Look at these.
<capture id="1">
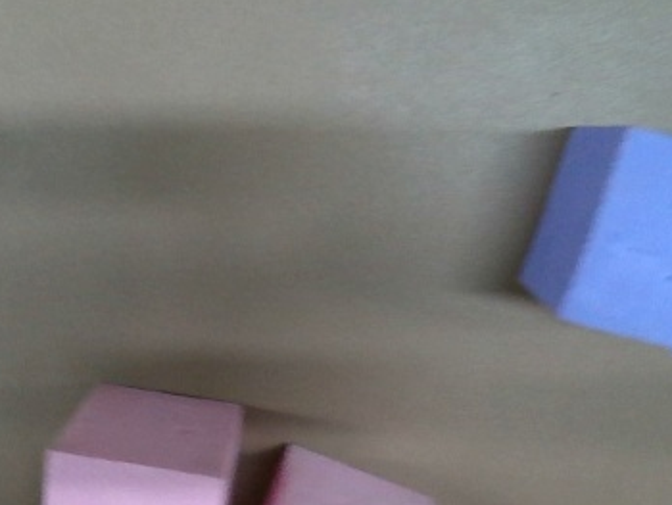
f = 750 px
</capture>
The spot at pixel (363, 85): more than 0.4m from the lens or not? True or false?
False
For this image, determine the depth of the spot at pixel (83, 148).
Around 0.278m
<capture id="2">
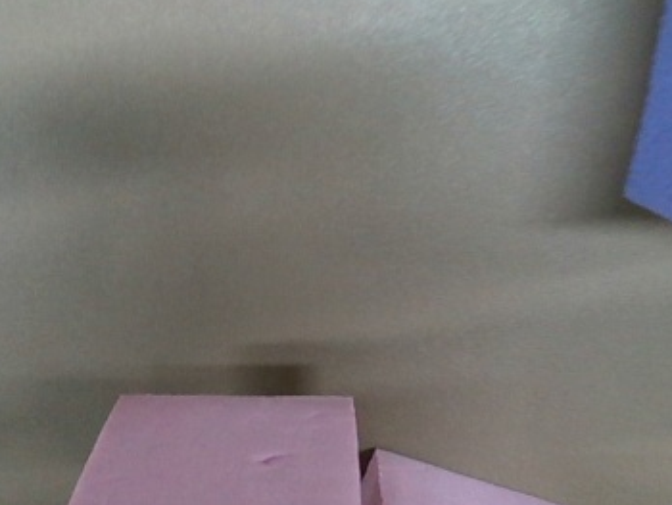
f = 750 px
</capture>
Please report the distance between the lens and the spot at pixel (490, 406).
Around 0.221m
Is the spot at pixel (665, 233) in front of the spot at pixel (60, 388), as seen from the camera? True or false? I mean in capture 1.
True
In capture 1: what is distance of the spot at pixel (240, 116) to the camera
Around 0.276m
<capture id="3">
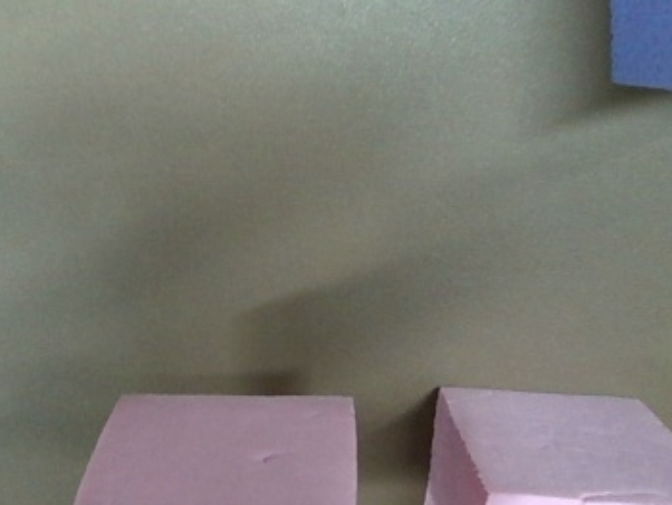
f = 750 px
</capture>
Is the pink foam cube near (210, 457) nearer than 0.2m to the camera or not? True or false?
True
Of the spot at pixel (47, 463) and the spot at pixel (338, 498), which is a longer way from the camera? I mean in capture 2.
The spot at pixel (47, 463)
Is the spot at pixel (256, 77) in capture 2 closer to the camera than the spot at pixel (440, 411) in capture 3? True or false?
True
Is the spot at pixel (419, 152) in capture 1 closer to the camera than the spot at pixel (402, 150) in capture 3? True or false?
False
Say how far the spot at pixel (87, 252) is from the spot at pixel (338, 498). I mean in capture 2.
Around 0.109m
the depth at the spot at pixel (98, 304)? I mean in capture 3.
Around 0.220m
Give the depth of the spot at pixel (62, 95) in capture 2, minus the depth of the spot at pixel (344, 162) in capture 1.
-0.078m
